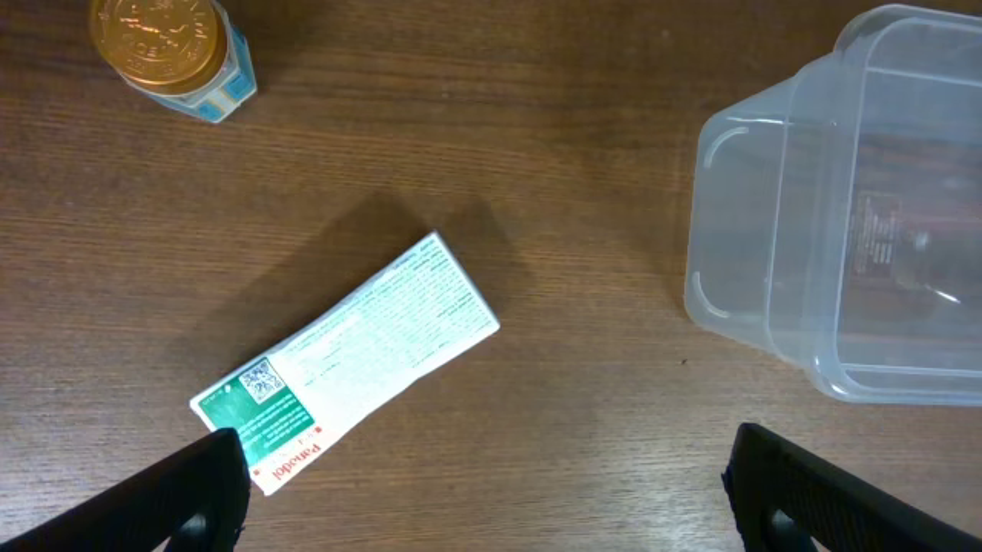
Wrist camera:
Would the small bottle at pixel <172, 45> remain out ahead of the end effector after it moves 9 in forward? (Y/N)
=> N
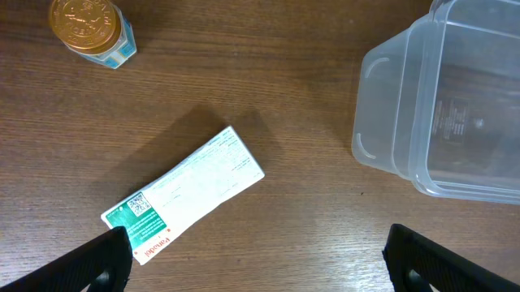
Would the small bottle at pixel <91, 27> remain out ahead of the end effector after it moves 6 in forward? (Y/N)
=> N
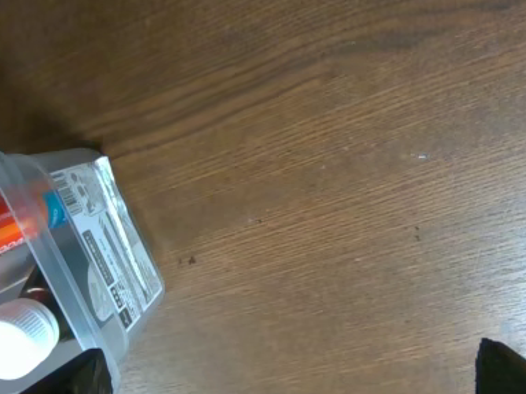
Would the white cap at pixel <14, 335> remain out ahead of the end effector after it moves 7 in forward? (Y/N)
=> N
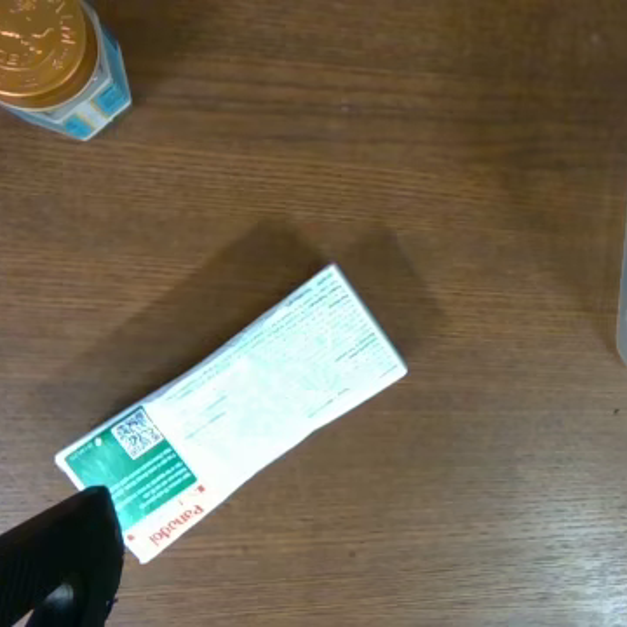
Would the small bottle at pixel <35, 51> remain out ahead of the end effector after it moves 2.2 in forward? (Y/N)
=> Y
